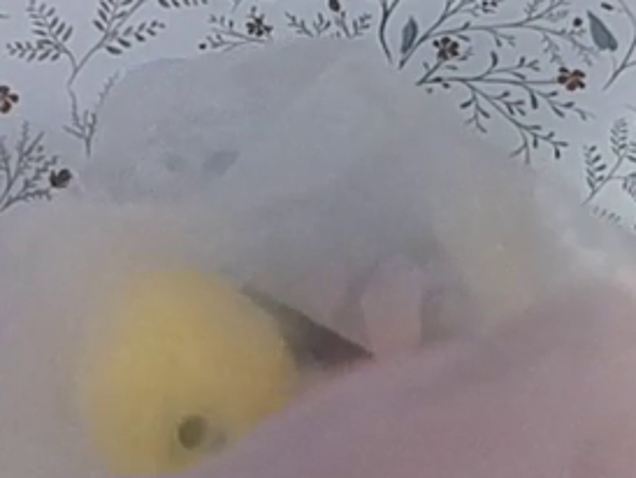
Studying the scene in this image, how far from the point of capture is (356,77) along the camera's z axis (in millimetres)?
414

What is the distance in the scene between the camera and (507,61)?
1.428 ft

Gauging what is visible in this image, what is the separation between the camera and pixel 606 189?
0.40 metres

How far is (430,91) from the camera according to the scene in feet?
1.37

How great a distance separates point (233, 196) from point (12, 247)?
0.347ft

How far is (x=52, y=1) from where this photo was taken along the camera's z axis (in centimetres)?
42.0

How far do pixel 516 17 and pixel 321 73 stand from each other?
0.430 ft

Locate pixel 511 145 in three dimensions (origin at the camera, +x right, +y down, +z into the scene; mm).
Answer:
(102, -50, 407)

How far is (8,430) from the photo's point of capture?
0.30m

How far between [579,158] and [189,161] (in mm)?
205

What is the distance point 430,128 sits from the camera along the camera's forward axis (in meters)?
0.40

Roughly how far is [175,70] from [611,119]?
24.3 cm

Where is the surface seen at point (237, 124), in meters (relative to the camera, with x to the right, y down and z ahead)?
(-0.040, -0.057, 0.393)

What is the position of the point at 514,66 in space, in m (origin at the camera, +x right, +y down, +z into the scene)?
(0.110, -0.100, 0.435)

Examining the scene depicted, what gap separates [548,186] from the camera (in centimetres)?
39.7

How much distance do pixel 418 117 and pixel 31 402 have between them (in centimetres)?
23.6

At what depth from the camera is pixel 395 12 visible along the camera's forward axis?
0.44 meters
